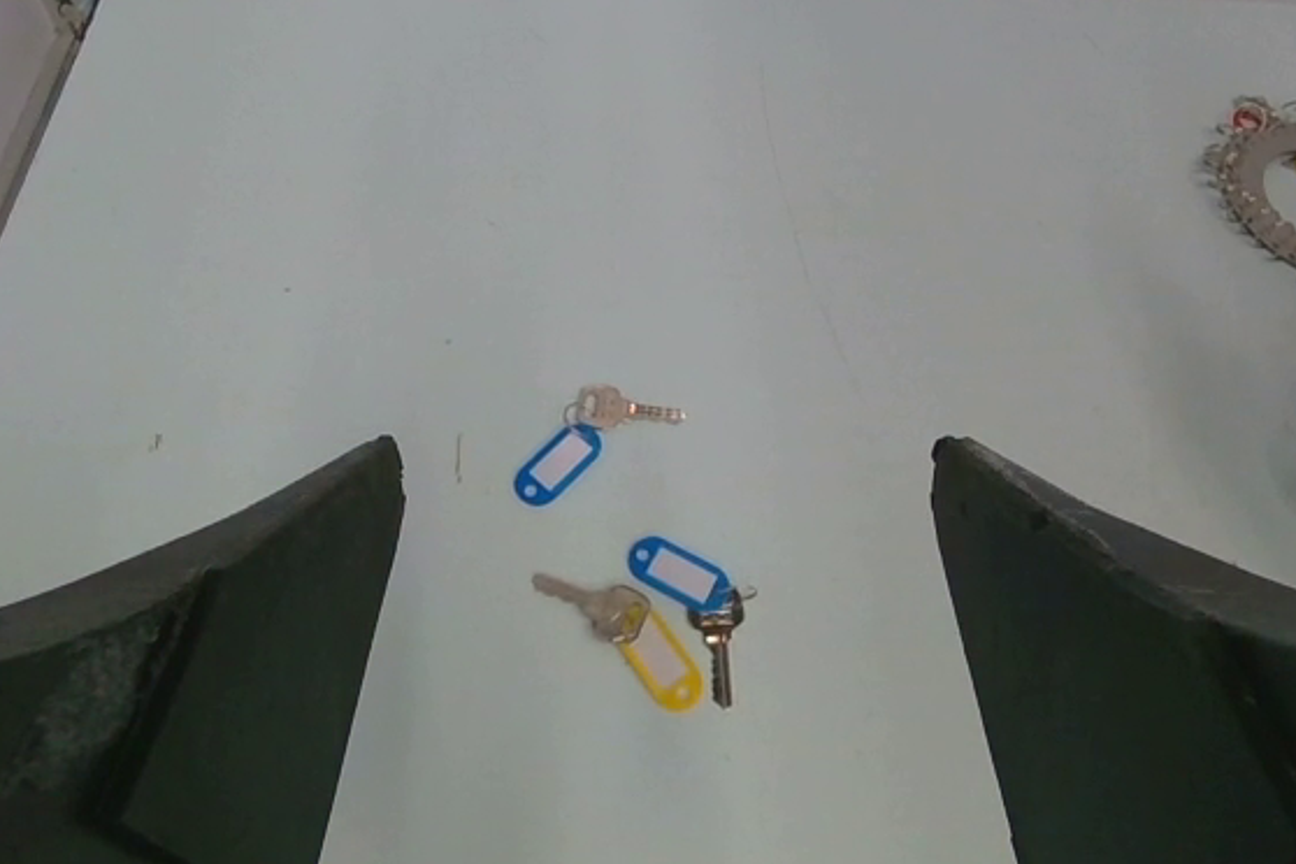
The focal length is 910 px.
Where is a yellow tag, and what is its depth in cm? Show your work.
Pixel: (658, 658)
Edge pixels: (642, 635), (691, 705)
Apparent size = sqrt((691 - 642)^2 + (705 - 635)^2) = 85 px
Actual size: about 3.6 cm
Distance from the camera = focal length * actual size / apparent size = 910 * 3.6 / 85 = 38.5 cm
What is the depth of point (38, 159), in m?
0.51
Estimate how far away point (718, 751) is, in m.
0.37
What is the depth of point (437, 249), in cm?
49.8
